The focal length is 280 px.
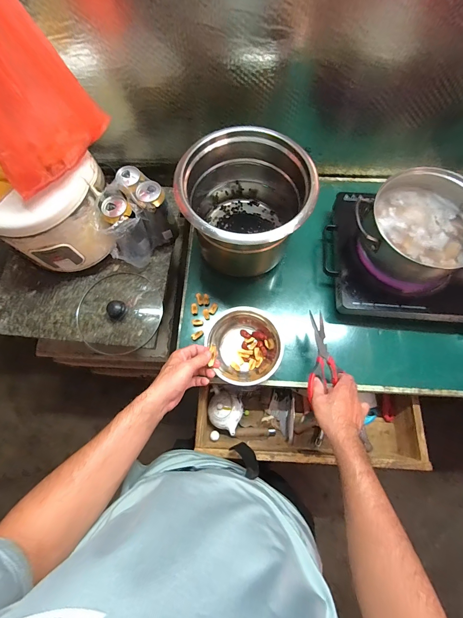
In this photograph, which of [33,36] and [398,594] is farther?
[33,36]

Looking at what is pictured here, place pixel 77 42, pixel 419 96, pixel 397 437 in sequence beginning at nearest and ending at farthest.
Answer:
pixel 77 42 → pixel 419 96 → pixel 397 437

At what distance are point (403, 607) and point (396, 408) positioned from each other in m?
0.503

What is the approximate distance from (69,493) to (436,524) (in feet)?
5.602

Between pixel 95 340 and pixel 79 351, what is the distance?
24.2 centimetres

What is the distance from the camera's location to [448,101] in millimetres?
619

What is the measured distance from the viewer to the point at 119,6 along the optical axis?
481mm

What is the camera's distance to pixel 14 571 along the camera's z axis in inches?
10.43

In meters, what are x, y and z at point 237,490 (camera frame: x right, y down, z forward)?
(0.007, 0.232, 0.352)

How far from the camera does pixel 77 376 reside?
5.189ft

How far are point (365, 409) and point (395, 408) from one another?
0.959ft

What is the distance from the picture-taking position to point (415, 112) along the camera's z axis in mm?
635

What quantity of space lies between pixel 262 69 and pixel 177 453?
80.0cm

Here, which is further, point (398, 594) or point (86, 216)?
point (86, 216)

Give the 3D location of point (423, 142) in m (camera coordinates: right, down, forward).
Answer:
(0.488, -0.421, 0.699)

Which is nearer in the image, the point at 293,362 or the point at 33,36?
the point at 33,36

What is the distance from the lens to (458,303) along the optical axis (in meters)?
0.719

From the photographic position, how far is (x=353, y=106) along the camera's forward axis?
2.058 ft

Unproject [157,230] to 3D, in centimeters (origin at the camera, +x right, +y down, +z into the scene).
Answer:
(-18.2, -19.3, 68.2)

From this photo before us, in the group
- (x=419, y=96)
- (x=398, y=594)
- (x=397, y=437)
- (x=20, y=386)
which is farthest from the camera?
(x=20, y=386)

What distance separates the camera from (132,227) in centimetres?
61.8

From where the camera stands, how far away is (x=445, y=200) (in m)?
0.597

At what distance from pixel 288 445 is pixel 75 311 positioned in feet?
2.105
